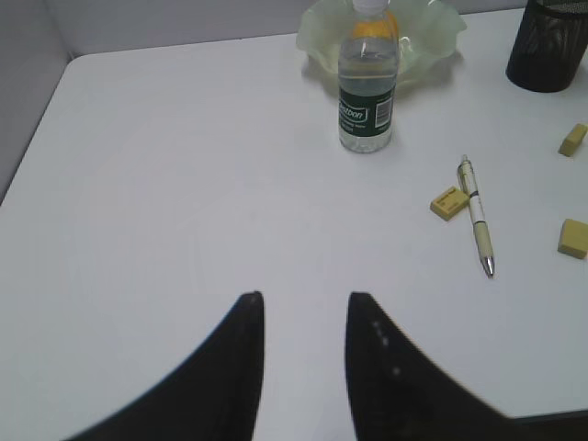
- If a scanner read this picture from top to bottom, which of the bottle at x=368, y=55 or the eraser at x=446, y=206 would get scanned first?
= the bottle
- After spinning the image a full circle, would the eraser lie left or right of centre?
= right
